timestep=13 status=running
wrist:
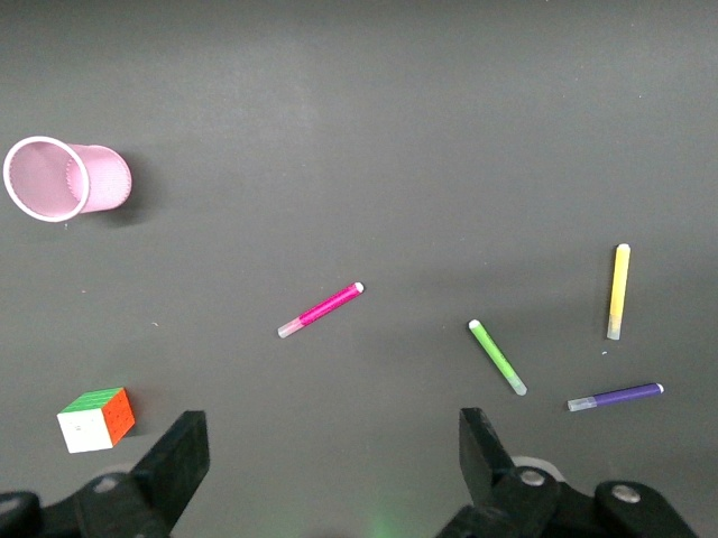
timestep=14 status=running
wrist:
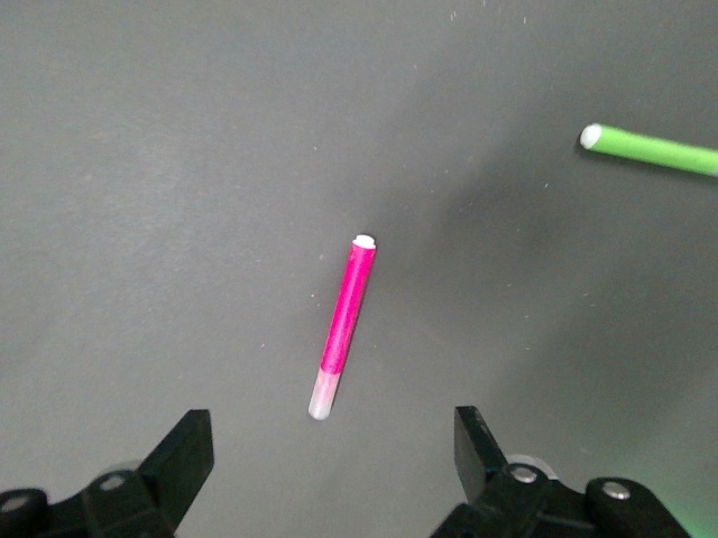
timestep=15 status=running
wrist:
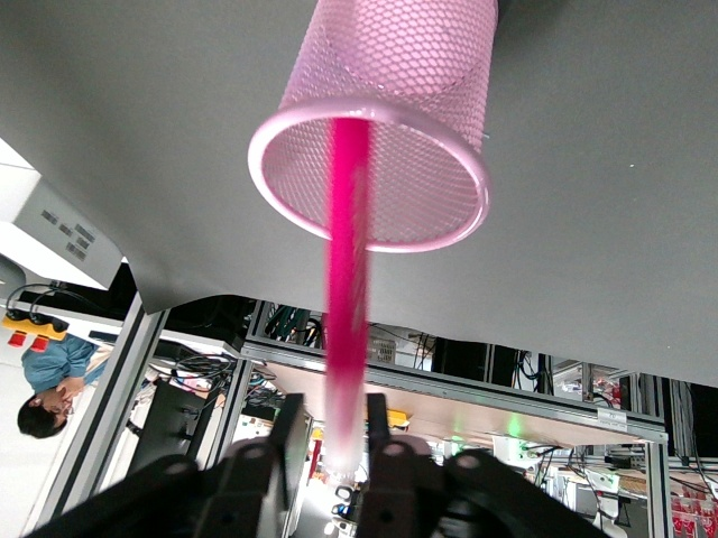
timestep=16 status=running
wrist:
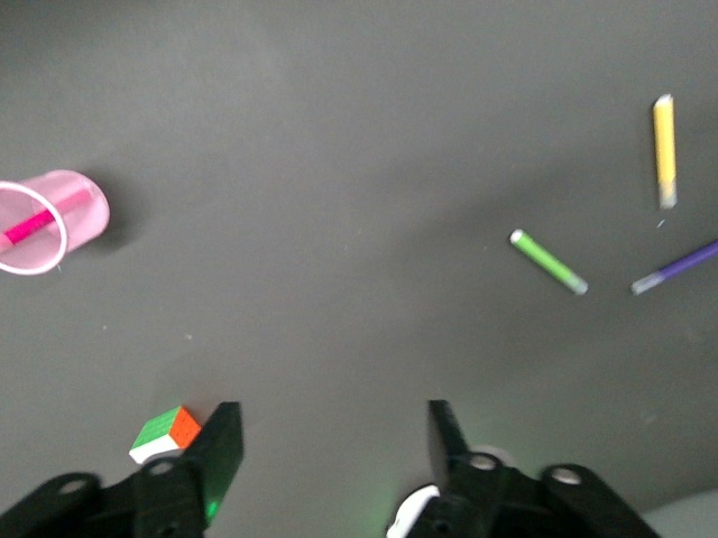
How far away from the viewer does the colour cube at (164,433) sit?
roughly 56.5 cm
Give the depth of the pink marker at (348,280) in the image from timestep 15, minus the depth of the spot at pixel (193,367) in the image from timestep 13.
-48.1 cm
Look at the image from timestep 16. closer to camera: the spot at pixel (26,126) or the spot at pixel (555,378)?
the spot at pixel (26,126)
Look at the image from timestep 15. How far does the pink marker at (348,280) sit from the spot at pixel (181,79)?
roughly 20.3 cm
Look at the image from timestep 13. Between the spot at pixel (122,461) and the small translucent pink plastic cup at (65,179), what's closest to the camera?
the small translucent pink plastic cup at (65,179)
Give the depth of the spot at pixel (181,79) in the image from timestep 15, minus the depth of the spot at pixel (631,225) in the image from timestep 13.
-30.1 cm
